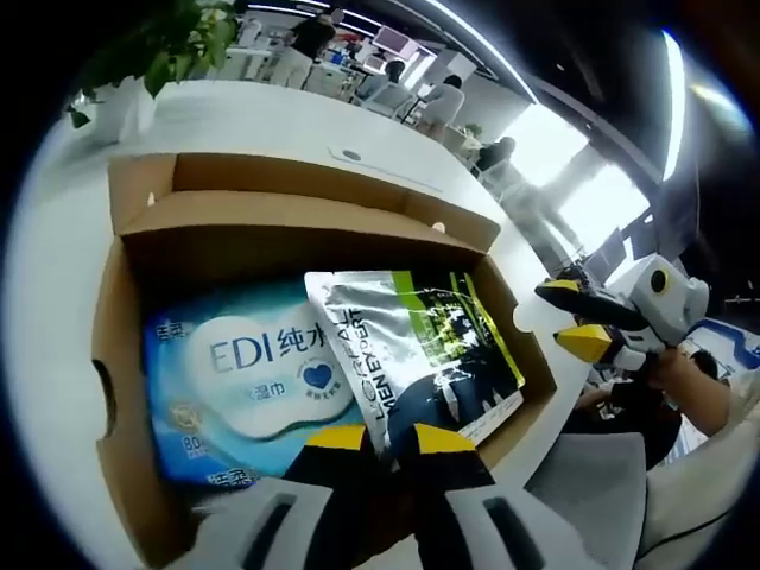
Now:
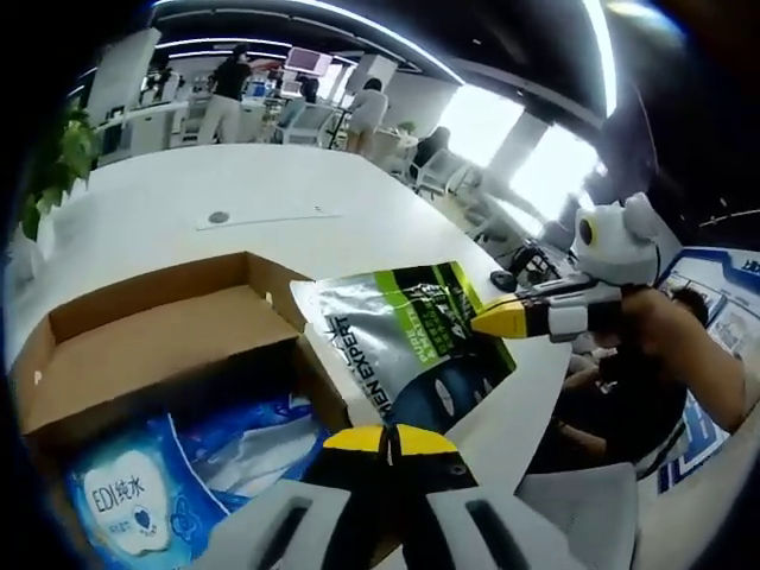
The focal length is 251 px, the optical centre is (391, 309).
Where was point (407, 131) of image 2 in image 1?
[474, 133]
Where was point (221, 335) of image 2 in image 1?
[426, 233]
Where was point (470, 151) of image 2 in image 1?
[529, 169]
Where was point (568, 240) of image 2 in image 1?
[606, 273]
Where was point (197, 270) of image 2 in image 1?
[367, 185]
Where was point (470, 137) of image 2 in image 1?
[534, 154]
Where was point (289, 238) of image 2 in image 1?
hidden
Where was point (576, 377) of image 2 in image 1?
[585, 395]
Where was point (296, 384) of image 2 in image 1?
hidden
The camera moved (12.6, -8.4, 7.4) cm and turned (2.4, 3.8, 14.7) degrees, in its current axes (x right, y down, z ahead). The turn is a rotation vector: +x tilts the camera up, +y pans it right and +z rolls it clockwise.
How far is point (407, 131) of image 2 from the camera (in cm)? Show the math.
Match in image 1: (474, 133)
Lens distortion: too large to triangulate
Depth by eye: about 353.4 cm
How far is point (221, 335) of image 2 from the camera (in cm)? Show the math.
Match in image 1: (426, 233)
Lens distortion: too large to triangulate
Depth by eye: about 15.4 cm
